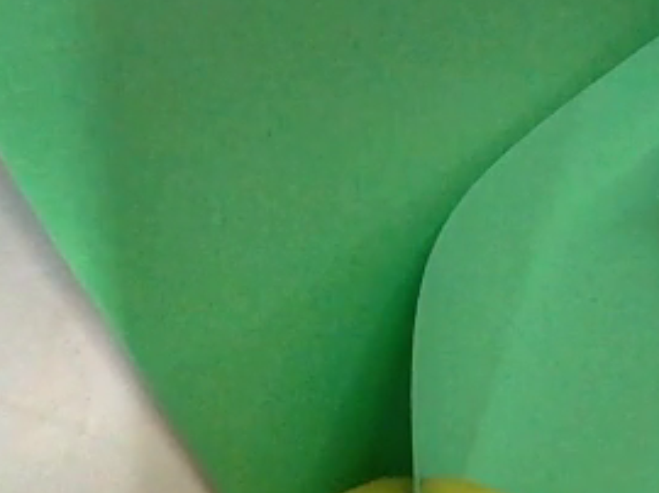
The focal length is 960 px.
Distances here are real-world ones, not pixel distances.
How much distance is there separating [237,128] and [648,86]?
0.047 meters

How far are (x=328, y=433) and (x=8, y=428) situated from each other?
0.093ft

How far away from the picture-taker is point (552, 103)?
100 mm

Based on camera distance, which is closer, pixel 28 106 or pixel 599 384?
pixel 28 106

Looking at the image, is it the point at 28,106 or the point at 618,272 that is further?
the point at 618,272

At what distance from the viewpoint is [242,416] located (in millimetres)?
90

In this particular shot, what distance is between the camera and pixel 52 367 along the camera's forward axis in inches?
3.33

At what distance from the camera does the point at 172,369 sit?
0.088m

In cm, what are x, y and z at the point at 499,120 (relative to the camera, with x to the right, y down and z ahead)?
(1.8, -1.3, 9.8)

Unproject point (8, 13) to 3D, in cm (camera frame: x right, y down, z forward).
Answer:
(-2.7, -2.0, 8.1)

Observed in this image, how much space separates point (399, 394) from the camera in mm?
95

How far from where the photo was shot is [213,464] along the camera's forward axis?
9.0 centimetres

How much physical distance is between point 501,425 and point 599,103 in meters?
0.036

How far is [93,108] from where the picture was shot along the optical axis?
8.4 centimetres

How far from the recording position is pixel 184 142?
8.7cm

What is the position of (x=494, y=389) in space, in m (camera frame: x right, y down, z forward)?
(0.017, 0.014, 0.098)

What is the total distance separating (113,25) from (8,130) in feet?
0.041

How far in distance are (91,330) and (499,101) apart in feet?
0.150

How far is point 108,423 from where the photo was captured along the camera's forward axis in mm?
87
